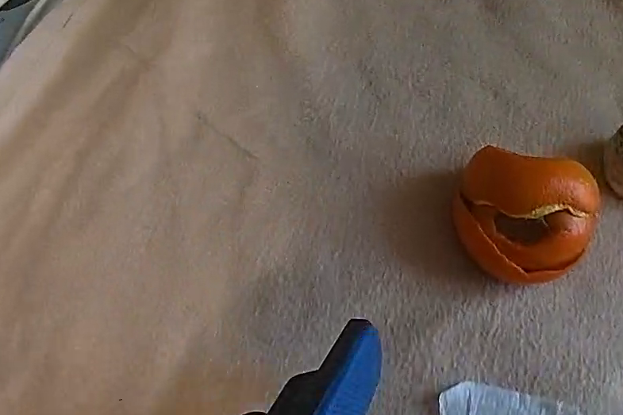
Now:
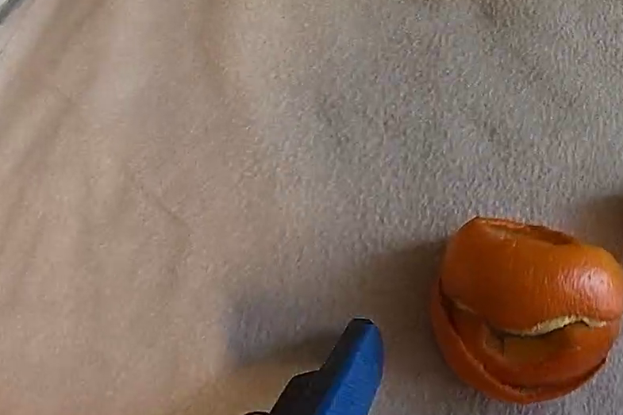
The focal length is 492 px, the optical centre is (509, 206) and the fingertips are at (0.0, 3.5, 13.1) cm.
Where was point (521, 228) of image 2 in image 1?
[520, 155]
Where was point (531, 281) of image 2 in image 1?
[530, 180]
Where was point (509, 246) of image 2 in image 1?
[513, 158]
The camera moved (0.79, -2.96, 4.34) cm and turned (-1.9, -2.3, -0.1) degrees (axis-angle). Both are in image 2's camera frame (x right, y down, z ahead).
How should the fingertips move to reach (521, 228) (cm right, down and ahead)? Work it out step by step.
Same point in image 1: (520, 155)
Lens distortion: small
Corrected for the turn = (520, 155) rotated by (1.9, 2.3, 0.1) degrees = (540, 138)
Shift in y = 138 − 228 = -90 px
Pixels from centre = 138 − 206 = -68 px
Depth = (focal length × move down − pixels from centre × move ahead) / shift = (492 × (-2.96) − (-68) × 4.34) / (-90) = (-1456.32 − (-295.12)) / (-90) = -1161.2 / (-90) = 12.9 cm
Right of the camera = (x − centre x) × depth / focal length = (521 − 509) × 12.9 / 492 = 0.3 cm
Down from the camera = (y − centre y) × depth / focal length = (228 − 206) × 12.9 / 492 = 0.6 cm
Offset = (right, down, depth) − fingertips = (0.3, 0.6, 12.9) − (0.0, 3.5, 13.1) = (0.3, -2.9, -0.2) cm
Between the fingers? no
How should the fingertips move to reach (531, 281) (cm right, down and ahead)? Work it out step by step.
Same point in image 1: (530, 180)
Lens distortion: small
Corrected for the turn = (530, 180) rotated by (1.9, 2.3, 0.1) degrees = (550, 164)
Shift in y = 164 − 281 = -117 px
Pixels from centre = 164 − 206 = -42 px
Depth = (focal length × move down − pixels from centre × move ahead) / shift = (492 × (-2.96) − (-42) × 4.34) / (-117) = (-1456.32 − (-182.28)) / (-117) = -1274.04 / (-117) = 10.9 cm
Right of the camera = (x − centre x) × depth / focal length = (531 − 509) × 10.9 / 492 = 0.5 cm
Down from the camera = (y − centre y) × depth / focal length = (281 − 206) × 10.9 / 492 = 1.7 cm
Offset = (right, down, depth) − fingertips = (0.5, 1.7, 10.9) − (0.0, 3.5, 13.1) = (0.5, -1.8, -2.2) cm
Between the fingers? no
